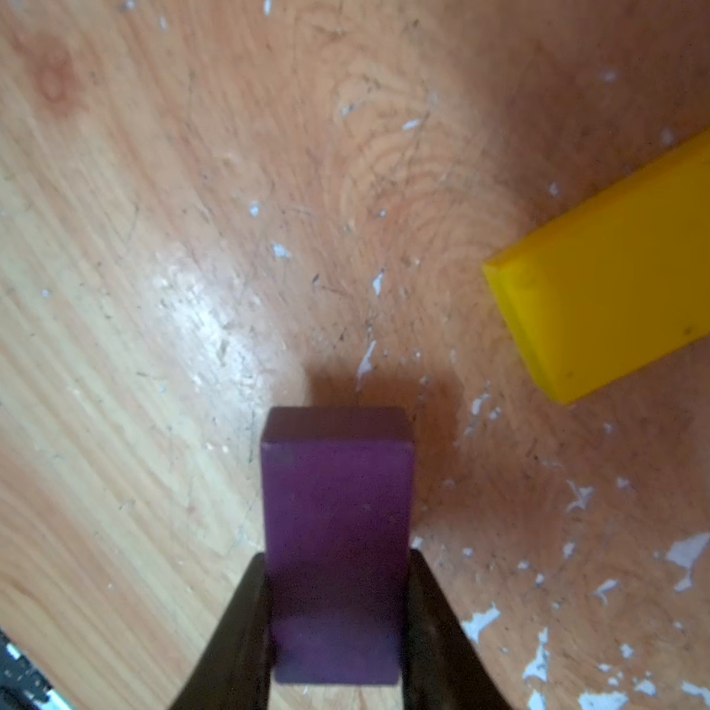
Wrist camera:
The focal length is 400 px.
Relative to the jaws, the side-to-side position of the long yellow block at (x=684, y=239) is 6.3 cm right.
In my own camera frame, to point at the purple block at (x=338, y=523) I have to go up.
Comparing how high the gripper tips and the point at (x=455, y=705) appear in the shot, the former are higher.
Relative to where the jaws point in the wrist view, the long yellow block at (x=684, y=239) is 7.2 cm up.
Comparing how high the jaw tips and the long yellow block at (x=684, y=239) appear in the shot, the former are lower.
